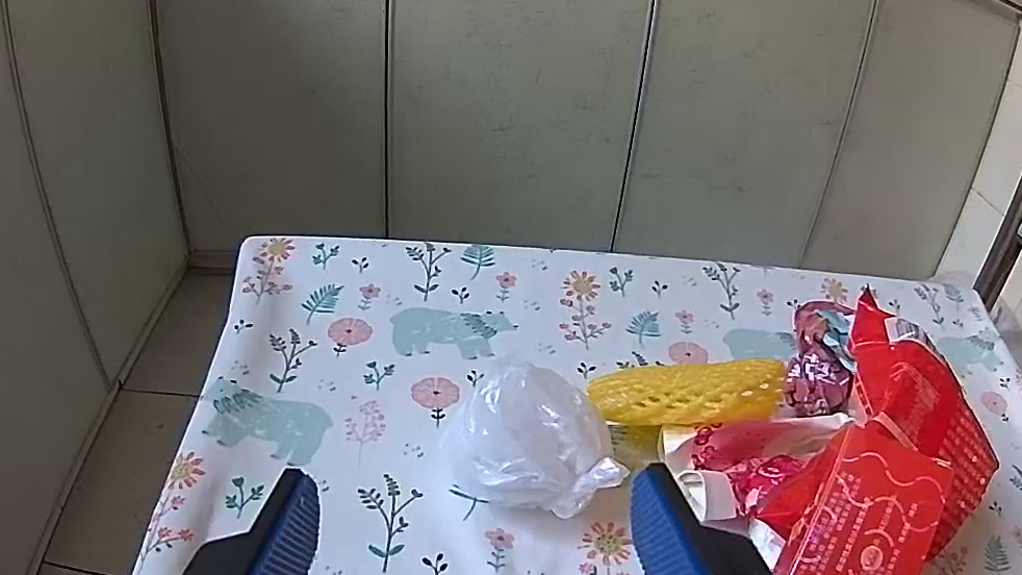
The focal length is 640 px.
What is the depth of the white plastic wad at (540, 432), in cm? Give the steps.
Physical size: about 5.4 cm
Edges: (513, 509), (561, 375)
Size in the image = sqrt((561 - 513)^2 + (509 - 375)^2) = 142 px
Depth = focal length * physical size / size in the image = 640 * 5.4 / 142 = 24.3 cm
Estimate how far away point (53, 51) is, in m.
0.59
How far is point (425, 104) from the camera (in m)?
0.95
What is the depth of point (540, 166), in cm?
102.7
